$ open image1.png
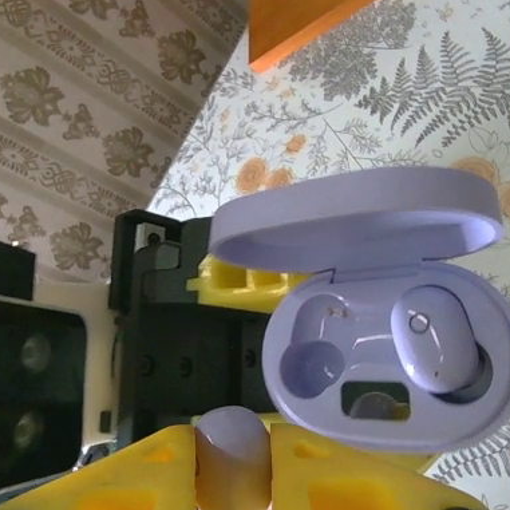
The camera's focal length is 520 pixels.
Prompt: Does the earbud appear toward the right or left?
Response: Right.

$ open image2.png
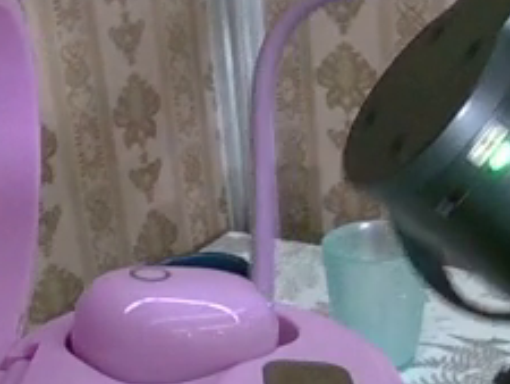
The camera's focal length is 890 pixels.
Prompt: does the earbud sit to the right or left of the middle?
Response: Left.

